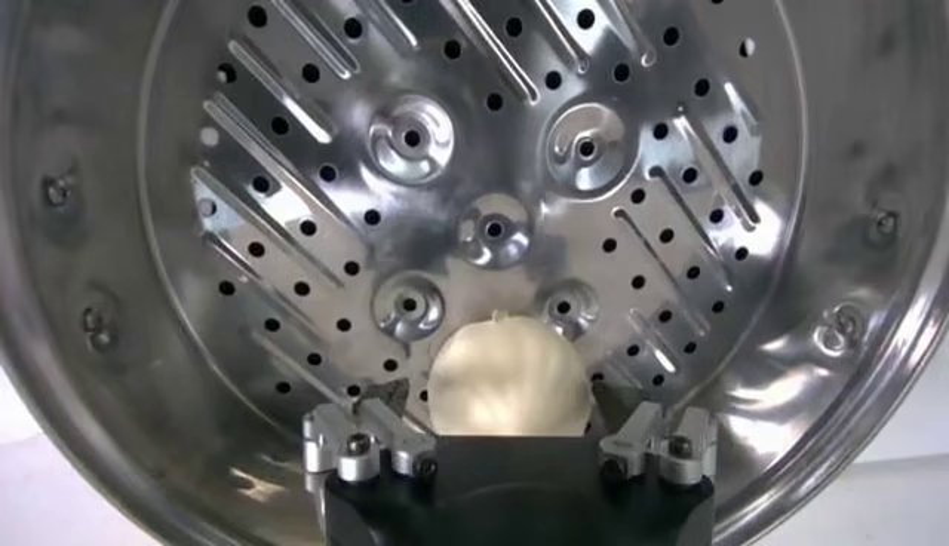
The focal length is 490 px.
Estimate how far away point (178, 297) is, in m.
0.208
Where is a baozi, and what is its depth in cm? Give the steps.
Pixel: (504, 382)
Edge pixels: (430, 373), (586, 373)
Apparent size = 586 - 430 = 156 px
Actual size ≈ 7.6 cm
Distance = focal length * actual size / apparent size = 490 * 7.6 / 156 = 23.9 cm
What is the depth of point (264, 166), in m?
0.194
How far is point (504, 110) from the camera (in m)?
0.195
